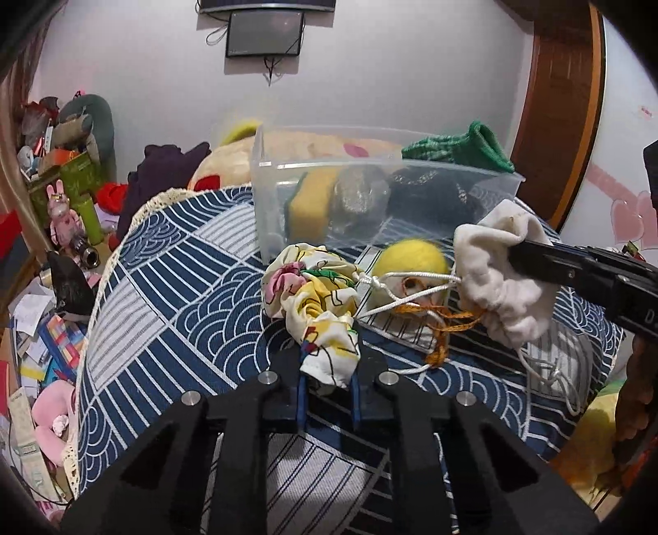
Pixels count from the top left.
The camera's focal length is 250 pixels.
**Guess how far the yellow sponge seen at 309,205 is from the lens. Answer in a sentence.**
It's roughly 16.5 cm from the lens.

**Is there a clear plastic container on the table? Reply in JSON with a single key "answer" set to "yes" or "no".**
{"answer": "yes"}

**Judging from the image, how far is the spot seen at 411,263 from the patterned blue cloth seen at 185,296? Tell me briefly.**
Around 14.9 cm, point to point.

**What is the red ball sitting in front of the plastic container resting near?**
The ball in front of the container is yellow, not red, and it is near white cords and a white cloth pouch.

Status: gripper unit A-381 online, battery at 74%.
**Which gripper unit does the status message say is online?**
The status message says gripper unit A-381 is online.

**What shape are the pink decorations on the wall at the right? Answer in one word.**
Hearts

